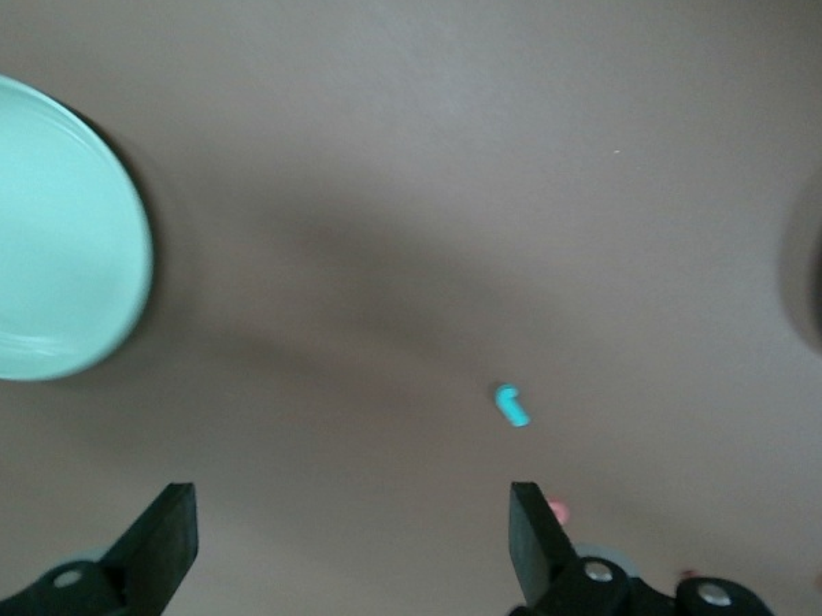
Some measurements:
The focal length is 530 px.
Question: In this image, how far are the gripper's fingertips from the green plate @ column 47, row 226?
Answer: 12.3 in.

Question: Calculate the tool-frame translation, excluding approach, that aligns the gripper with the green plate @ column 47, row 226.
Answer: 8.7 in left, 3.6 in up.

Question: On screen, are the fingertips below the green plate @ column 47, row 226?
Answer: Yes.

